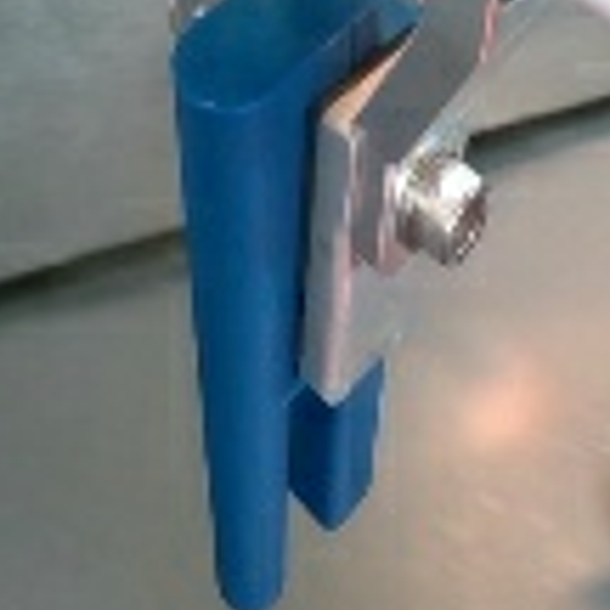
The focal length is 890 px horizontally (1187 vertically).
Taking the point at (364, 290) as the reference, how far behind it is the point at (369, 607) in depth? 11.8 centimetres
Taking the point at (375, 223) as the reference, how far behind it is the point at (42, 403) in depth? 16.4 centimetres
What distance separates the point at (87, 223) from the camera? 30.9 centimetres
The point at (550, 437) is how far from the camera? 28.6 centimetres
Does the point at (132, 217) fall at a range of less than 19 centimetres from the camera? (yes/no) No
